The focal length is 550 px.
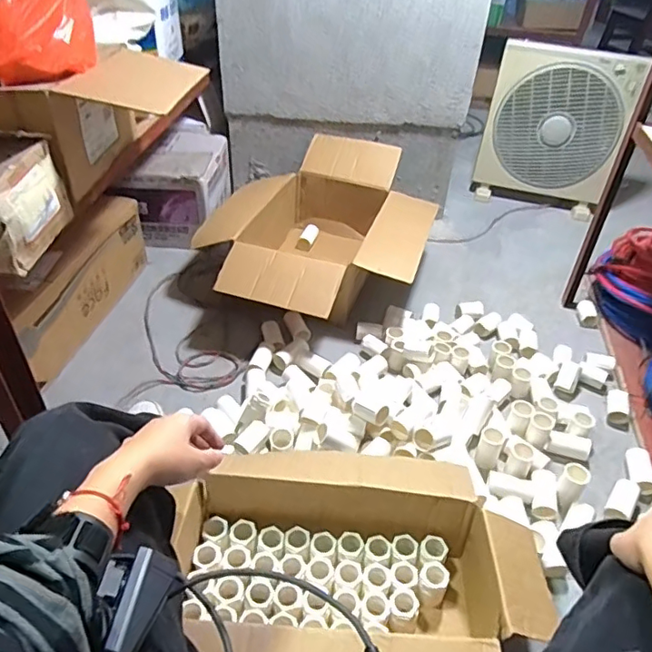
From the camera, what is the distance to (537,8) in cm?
195.2

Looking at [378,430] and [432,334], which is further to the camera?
[432,334]

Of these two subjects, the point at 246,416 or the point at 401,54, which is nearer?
the point at 246,416

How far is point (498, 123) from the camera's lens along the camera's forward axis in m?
1.48

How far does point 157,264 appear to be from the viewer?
4.296 ft

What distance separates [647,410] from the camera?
0.96 meters

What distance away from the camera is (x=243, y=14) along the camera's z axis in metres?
1.21

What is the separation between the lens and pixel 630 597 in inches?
15.60

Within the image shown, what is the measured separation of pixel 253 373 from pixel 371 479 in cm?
36.5

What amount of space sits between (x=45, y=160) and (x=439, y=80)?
35.08 inches

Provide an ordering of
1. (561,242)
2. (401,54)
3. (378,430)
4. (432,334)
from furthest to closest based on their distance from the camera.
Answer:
(561,242) → (401,54) → (432,334) → (378,430)

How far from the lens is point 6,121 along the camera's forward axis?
693 mm

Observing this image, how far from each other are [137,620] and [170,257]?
1.10m

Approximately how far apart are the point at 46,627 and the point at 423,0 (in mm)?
1253

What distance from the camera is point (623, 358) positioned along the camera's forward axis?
1083mm

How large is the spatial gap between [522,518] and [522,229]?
0.89m

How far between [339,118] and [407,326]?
1.885ft

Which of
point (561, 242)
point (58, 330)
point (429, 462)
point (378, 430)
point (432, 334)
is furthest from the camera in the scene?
point (561, 242)

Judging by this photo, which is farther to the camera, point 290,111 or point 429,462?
point 290,111

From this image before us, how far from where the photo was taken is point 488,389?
1.01 meters

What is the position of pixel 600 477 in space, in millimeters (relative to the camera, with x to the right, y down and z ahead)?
(444, 244, 885)

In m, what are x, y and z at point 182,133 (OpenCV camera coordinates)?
(-0.368, -0.496, 1.407)

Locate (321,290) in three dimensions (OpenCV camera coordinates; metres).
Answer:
(-0.009, -0.068, 1.033)
